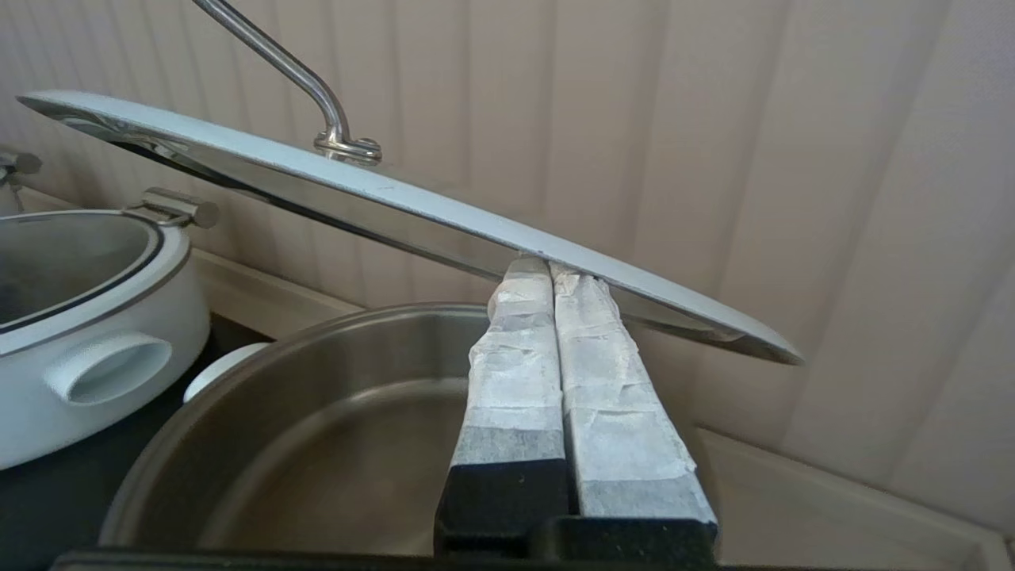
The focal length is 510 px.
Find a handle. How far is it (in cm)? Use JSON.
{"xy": [114, 362], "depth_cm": 42.4}
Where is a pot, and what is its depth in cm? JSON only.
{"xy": [297, 461], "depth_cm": 37.8}
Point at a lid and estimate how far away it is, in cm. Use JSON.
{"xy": [72, 252], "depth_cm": 59.2}
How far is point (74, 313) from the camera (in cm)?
41.3
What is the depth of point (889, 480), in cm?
38.9
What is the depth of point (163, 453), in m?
0.295
